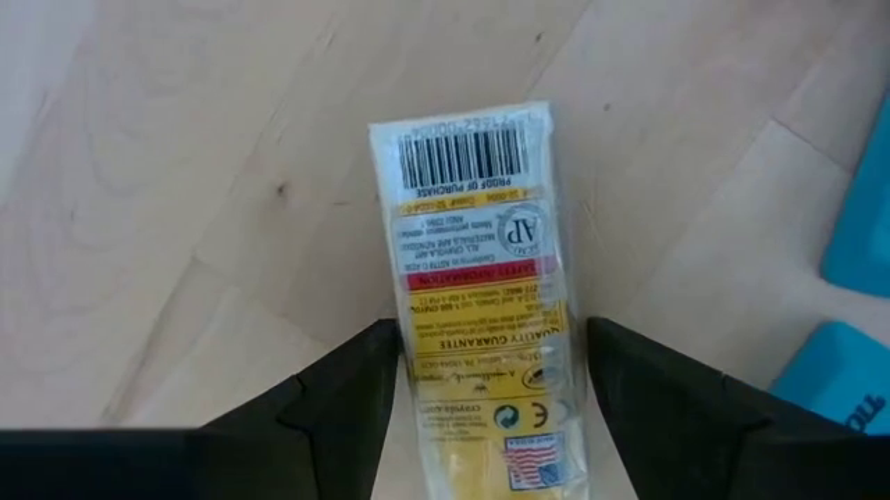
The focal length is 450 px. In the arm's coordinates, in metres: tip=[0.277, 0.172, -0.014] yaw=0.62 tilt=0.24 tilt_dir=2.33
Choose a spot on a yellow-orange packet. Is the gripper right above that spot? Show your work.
Yellow-orange packet: pixel (473, 238)
Spot straight below the gripper: (490, 332)
Offset right in the image ≈ -0.004 m
Offset up in the image ≈ 0.025 m
Image right, in the arm's axes = (cos(yaw), sin(yaw)) = (cos(0.62), sin(0.62)) = (0.814, 0.581)
Image up, in the arm's axes = (-sin(yaw), cos(yaw)) = (-0.581, 0.814)
Move = offset right × image right + offset up × image up = -0.004 × (0.814, 0.581) + 0.025 × (-0.581, 0.814) = (-0.018, 0.018) m
New position = tip + move = (0.277, 0.172) + (-0.018, 0.018) = (0.259, 0.190) m
Length of the move = √((-0.018)² + 0.018²) = 0.025 m
Lined up (within 0.02 m)? 0.025 ≥ 0.02, so no
